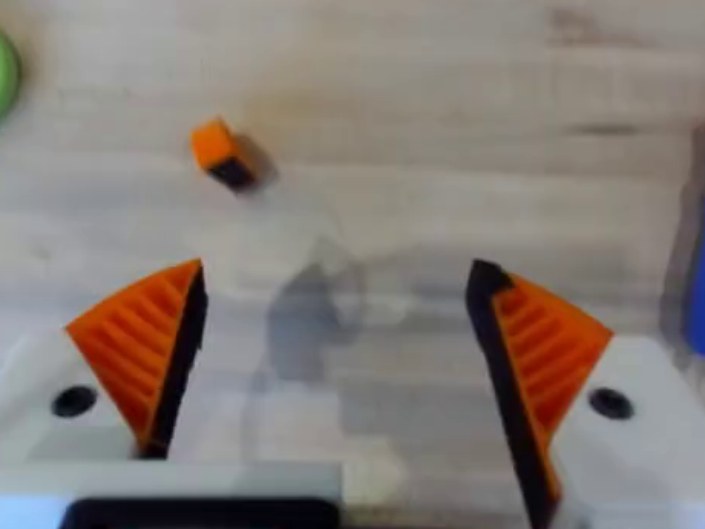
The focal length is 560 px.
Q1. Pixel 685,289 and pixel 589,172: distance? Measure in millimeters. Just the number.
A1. 98

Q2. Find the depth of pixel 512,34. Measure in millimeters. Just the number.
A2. 381

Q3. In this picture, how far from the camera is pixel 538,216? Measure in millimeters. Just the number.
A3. 377

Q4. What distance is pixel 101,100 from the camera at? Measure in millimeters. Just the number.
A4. 378

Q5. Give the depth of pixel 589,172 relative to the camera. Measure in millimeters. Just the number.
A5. 378

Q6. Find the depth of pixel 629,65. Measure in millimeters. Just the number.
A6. 381

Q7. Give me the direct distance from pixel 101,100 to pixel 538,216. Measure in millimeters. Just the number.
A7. 307

